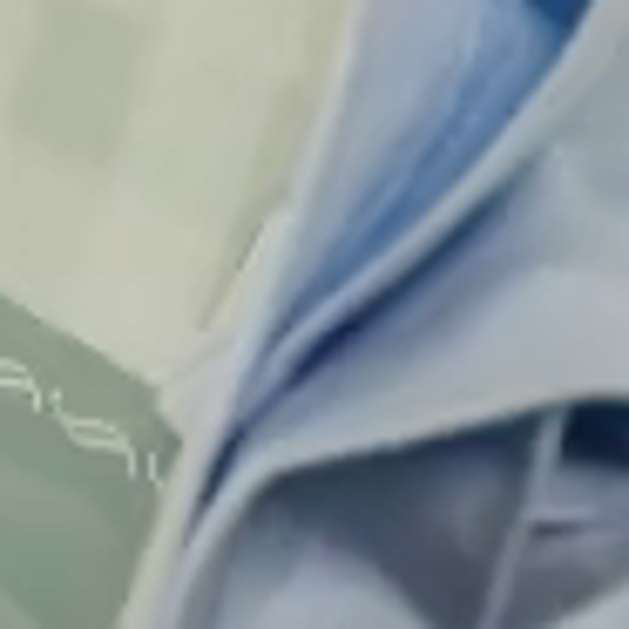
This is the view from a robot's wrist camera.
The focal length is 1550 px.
distance camera point (57, 612)
Use mm. Roughly is fine. Return JSON.
=> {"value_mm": 402}
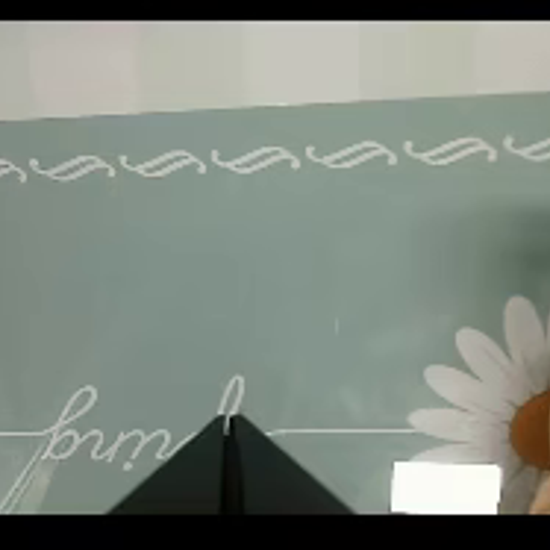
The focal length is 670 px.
distance camera point (333, 119)
Use mm. Roughly is fine. Return JSON.
=> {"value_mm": 265}
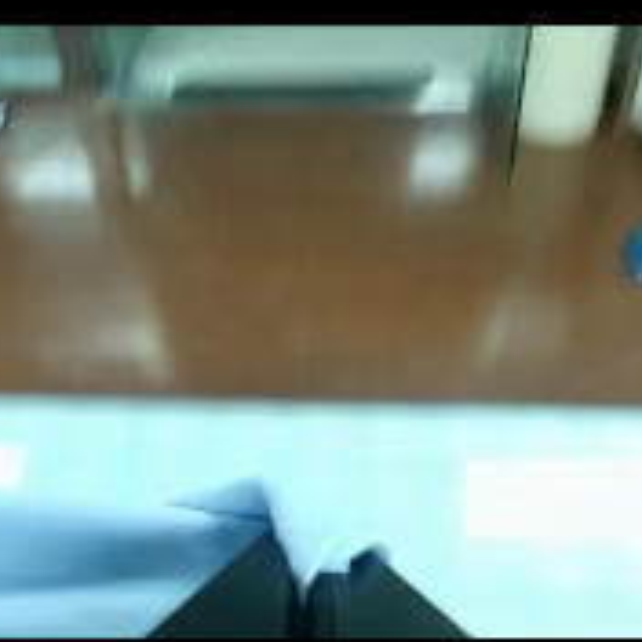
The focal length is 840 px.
distance camera point (125, 206)
Use mm. Roughly is fine. Return JSON.
=> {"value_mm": 1198}
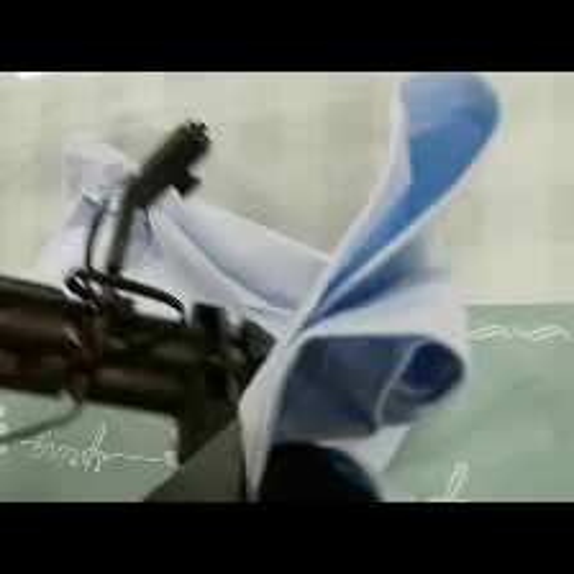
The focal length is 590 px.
distance camera point (516, 185)
Use mm. Roughly is fine. Return JSON.
=> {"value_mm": 396}
